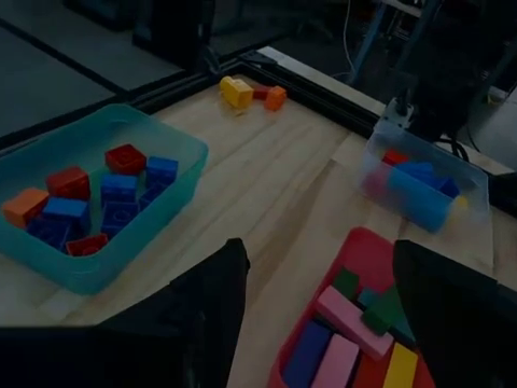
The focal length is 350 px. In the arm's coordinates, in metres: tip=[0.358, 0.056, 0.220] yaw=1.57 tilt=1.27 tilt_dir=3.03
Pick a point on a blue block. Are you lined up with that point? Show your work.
Blue block: pixel (301, 370)
Spot straight below the gripper: below the picture
Offset right in the picture ≈ 0.062 m
Offset up in the picture ≈ 0.060 m
Picture right, in the arm's axes = (cos(yaw), sin(yaw)) = (cos(1.57), sin(1.57)) = (0.001, 1.000)
Picture up, in the arm's axes = (-sin(yaw), cos(yaw)) = (-1.000, 0.001)
Move = offset right × picture right + offset up × picture up = 0.062 × (0.001, 1.000) + 0.060 × (-1.000, 0.001) = (-0.060, 0.062) m
Target = tip + move = (0.358, 0.056) + (-0.060, 0.062) = (0.298, 0.118) m
Distance to move = √((-0.060)² + 0.062²) = 0.086 m
Lined up (within 0.02 m)? 0.086 ≥ 0.02, so no
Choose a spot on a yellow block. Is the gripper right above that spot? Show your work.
Yellow block: pixel (403, 360)
Spot straight below the gripper: below the picture
Offset right in the picture ≈ 0.162 m
Offset up in the picture ≈ 0.082 m
Picture right, in the arm's axes = (cos(yaw), sin(yaw)) = (cos(1.57), sin(1.57)) = (0.001, 1.000)
Picture up, in the arm's axes = (-sin(yaw), cos(yaw)) = (-1.000, 0.001)
Move = offset right × picture right + offset up × picture up = 0.162 × (0.001, 1.000) + 0.082 × (-1.000, 0.001) = (-0.082, 0.162) m
Target = tip + move = (0.358, 0.056) + (-0.082, 0.162) = (0.276, 0.218) m
Distance to move = √((-0.082)² + 0.162²) = 0.182 m
Lined up (within 0.02 m)? 0.182 ≥ 0.02, so no
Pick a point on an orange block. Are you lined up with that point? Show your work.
Orange block: pixel (23, 208)
Spot straight below the gripper: below the picture
Offset right in the picture ≈ -0.193 m
Offset up in the picture ≈ 0.152 m
Picture right, in the arm's axes = (cos(yaw), sin(yaw)) = (cos(1.57), sin(1.57)) = (0.001, 1.000)
Picture up, in the arm's axes = (-sin(yaw), cos(yaw)) = (-1.000, 0.001)
Move = offset right × picture right + offset up × picture up = -0.193 × (0.001, 1.000) + 0.152 × (-1.000, 0.001) = (-0.152, -0.193) m
Target = tip + move = (0.358, 0.056) + (-0.152, -0.193) = (0.206, -0.137) m
Distance to move = √((-0.152)² + (-0.193)²) = 0.246 m
Lined up (within 0.02 m)? 0.246 ≥ 0.02, so no
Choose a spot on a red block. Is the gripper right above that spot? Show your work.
Red block: pixel (125, 161)
Spot straight below the gripper: below the picture
Offset right in the picture ≈ -0.144 m
Offset up in the picture ≈ 0.252 m
Picture right, in the arm's axes = (cos(yaw), sin(yaw)) = (cos(1.57), sin(1.57)) = (0.001, 1.000)
Picture up, in the arm's axes = (-sin(yaw), cos(yaw)) = (-1.000, 0.001)
Move = offset right × picture right + offset up × picture up = -0.144 × (0.001, 1.000) + 0.252 × (-1.000, 0.001) = (-0.252, -0.144) m
Target = tip + move = (0.358, 0.056) + (-0.252, -0.144) = (0.106, -0.088) m
Distance to move = √((-0.252)² + (-0.144)²) = 0.290 m
Lined up (within 0.02 m)? 0.290 ≥ 0.02, so no
